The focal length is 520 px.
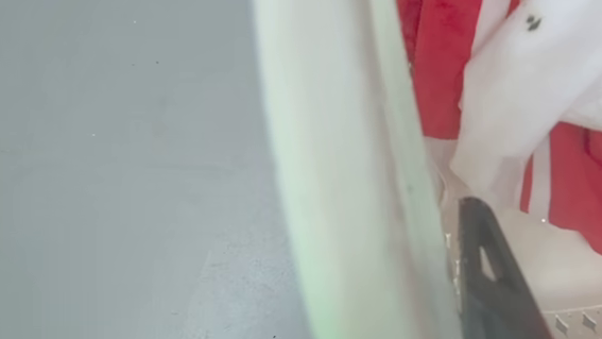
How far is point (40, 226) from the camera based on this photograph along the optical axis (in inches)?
20.09

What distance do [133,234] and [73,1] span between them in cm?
19.7

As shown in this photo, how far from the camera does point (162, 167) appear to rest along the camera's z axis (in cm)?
48.1

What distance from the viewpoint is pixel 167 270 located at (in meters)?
0.47

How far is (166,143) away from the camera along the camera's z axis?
18.88 inches

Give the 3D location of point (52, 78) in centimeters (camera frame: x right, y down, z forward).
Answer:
(-19.8, -7.5, 49.7)

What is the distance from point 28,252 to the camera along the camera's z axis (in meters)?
0.51

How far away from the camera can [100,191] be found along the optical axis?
49.7cm

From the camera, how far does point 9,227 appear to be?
0.52 m

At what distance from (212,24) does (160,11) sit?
0.04 m

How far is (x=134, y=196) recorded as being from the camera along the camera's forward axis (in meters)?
0.49

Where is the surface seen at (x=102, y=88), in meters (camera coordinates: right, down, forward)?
(-0.158, -0.066, 0.488)

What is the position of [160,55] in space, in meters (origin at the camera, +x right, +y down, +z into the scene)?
(-0.110, -0.093, 0.474)

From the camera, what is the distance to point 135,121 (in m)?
0.48
